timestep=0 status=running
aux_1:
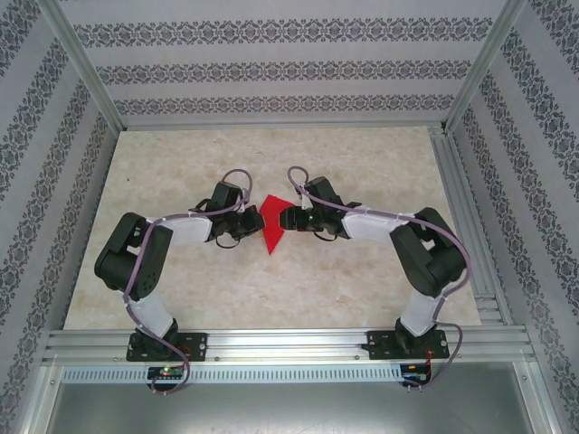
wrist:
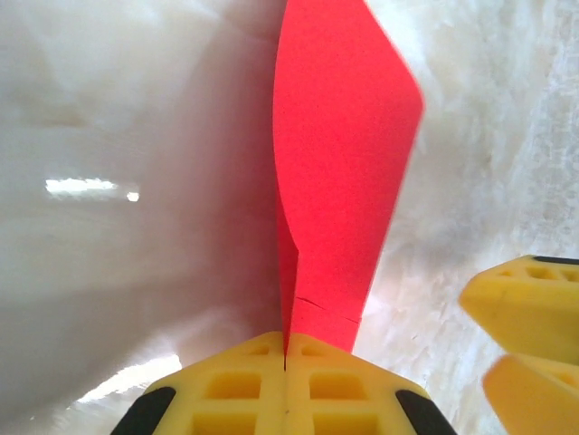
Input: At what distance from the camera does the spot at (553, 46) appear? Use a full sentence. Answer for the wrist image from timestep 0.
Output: Relative to the camera, the spot at (553, 46) sits at a depth of 11.0 in.
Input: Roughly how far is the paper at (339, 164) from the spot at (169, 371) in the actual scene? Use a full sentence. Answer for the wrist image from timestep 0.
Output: The estimated distance from the spot at (169, 371) to the paper at (339, 164) is 3.3 in.
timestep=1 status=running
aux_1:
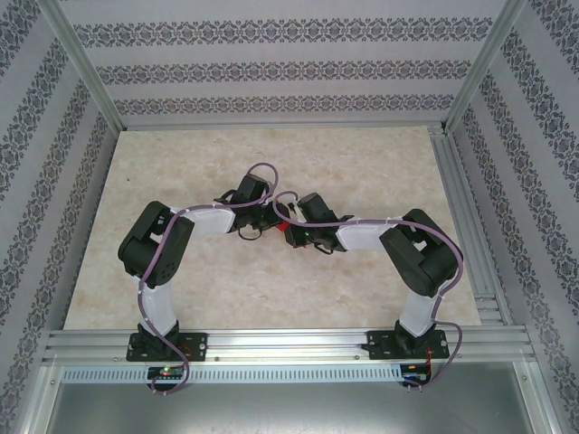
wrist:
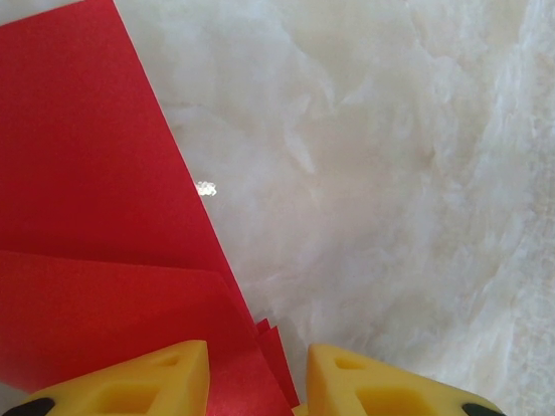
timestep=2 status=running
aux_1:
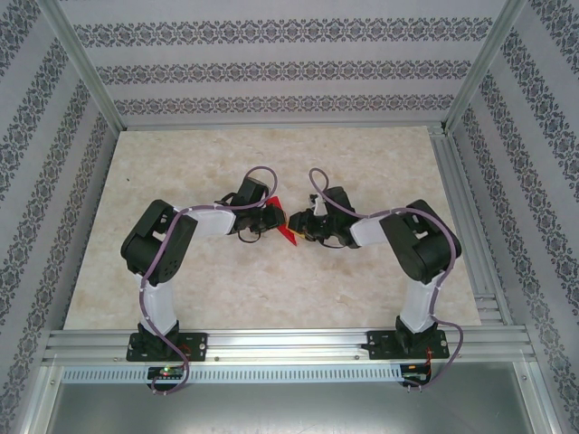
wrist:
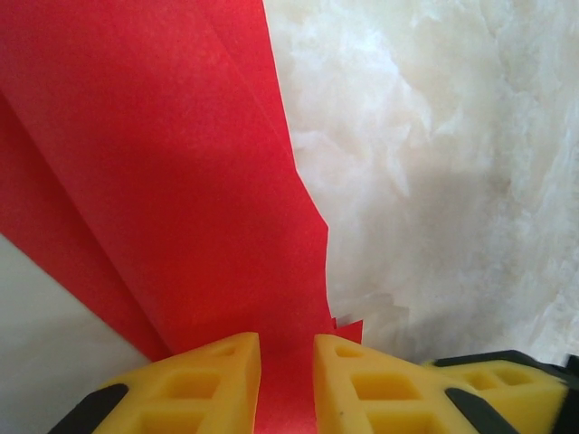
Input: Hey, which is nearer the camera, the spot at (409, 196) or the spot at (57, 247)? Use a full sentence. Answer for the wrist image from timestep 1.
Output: For the spot at (409, 196) versus the spot at (57, 247), closer to the camera is the spot at (57, 247).
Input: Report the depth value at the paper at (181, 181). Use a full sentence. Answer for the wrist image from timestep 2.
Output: The camera sees the paper at (181, 181) at a depth of 3.0 in.
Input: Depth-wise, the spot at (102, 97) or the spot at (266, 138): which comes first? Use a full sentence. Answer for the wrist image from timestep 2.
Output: Comparing the spot at (102, 97) and the spot at (266, 138), the smaller distance from the camera belongs to the spot at (102, 97).
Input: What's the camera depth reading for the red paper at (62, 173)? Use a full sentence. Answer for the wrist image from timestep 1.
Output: Measured from the camera, the red paper at (62, 173) is 3.2 in away.
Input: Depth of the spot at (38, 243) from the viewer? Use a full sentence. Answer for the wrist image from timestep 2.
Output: In camera coordinates, the spot at (38, 243) has a depth of 2.5 in.
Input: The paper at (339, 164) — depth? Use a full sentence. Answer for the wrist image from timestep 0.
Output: The paper at (339, 164) lies at roughly 4.9 in from the camera.
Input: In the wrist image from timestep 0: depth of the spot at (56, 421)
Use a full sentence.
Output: The range from the camera to the spot at (56, 421) is 3.2 in.
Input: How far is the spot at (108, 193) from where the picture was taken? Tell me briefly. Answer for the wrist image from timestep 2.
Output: The spot at (108, 193) sits 2.7 in from the camera.
